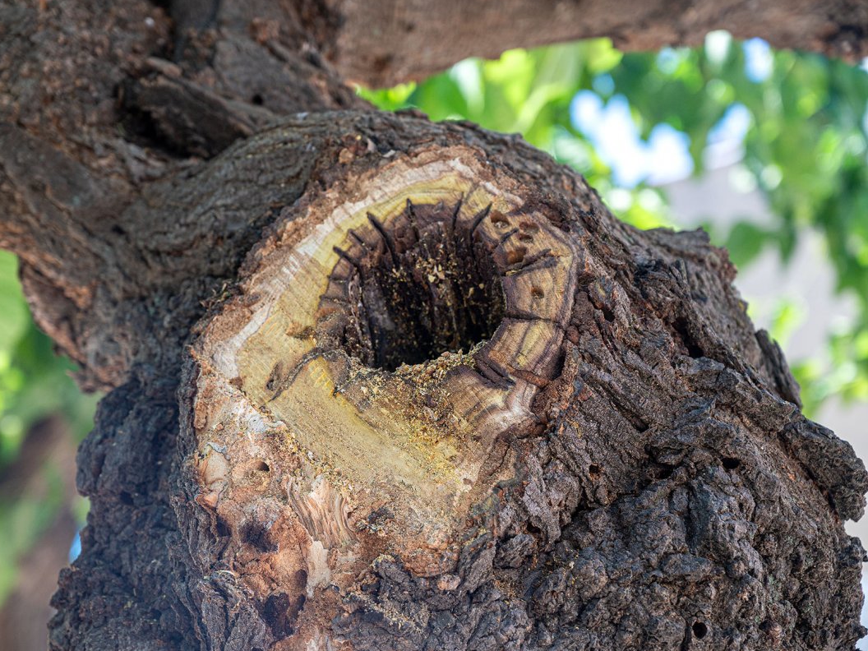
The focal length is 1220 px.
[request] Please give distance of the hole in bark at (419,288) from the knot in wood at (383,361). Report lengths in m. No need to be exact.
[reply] 0.03 m
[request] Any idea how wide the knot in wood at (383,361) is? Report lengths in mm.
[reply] 135 mm
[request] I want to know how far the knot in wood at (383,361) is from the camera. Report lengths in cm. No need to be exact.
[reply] 43 cm
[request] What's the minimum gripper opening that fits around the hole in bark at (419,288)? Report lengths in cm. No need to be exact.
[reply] 7 cm
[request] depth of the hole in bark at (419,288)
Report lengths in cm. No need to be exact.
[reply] 43 cm
